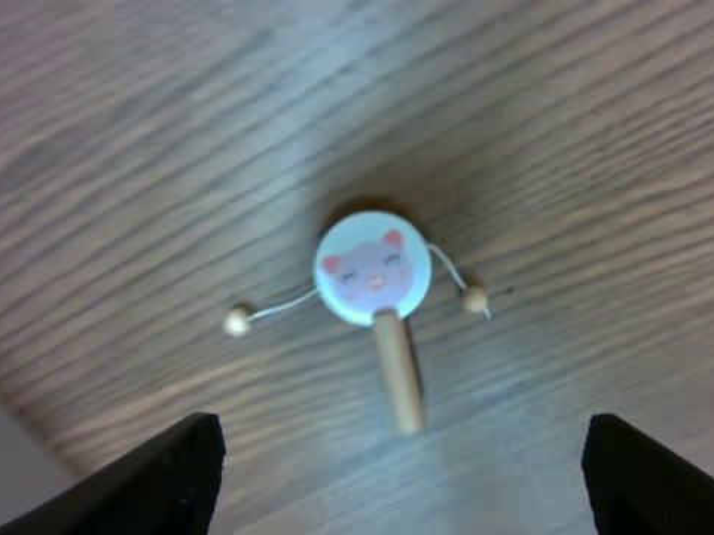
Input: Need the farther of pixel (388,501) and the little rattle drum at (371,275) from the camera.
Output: pixel (388,501)
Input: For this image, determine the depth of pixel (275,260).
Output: 0.219 m
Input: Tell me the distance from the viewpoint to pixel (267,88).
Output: 0.198 m
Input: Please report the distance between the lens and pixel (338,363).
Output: 0.233 m
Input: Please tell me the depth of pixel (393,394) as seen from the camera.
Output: 0.220 m
